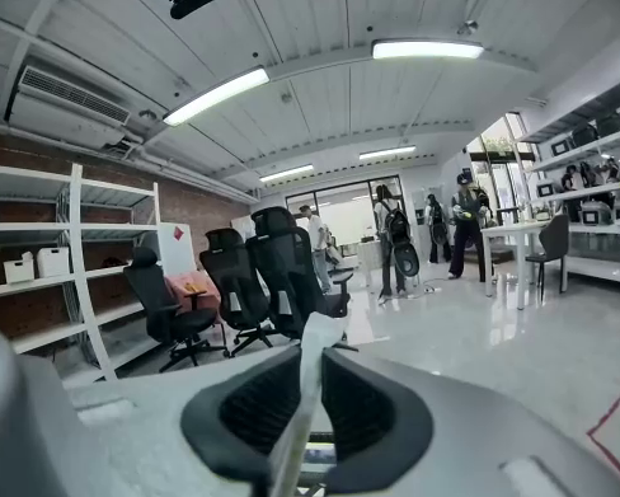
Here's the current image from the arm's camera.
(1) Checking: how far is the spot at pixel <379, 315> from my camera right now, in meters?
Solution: 1.974 meters.
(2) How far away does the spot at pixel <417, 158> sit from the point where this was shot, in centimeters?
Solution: 412.5 centimeters.
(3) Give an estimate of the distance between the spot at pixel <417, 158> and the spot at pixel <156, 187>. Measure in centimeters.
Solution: 523.2 centimeters.
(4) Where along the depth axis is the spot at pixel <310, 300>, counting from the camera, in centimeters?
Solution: 114.1 centimeters.
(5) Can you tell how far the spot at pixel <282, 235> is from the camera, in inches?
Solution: 42.6 inches.
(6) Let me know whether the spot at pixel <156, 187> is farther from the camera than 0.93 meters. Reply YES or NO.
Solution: YES.
